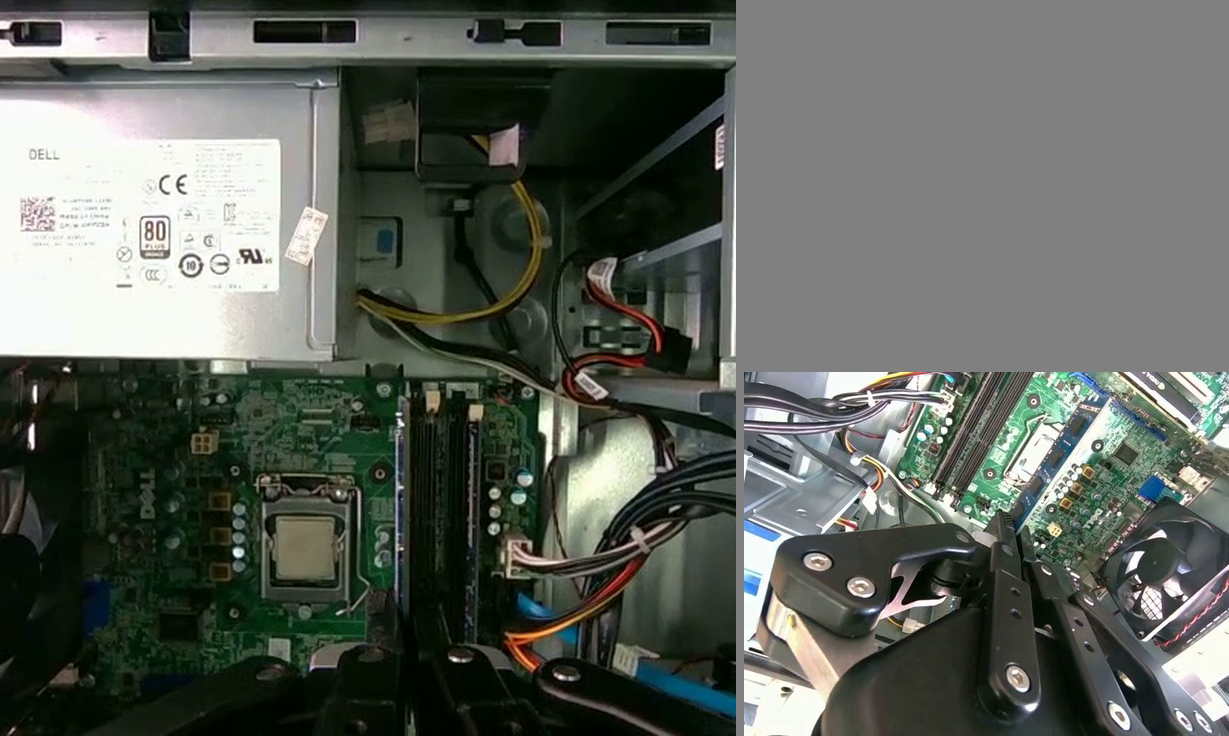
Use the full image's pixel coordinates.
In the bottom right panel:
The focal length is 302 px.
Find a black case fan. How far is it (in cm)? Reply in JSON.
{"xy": [1164, 573], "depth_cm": 22.7}
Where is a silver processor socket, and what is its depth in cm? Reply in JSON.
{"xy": [1036, 445], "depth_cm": 27.8}
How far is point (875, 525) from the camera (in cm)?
32.6
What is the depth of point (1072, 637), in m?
0.087
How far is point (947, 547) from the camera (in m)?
0.108
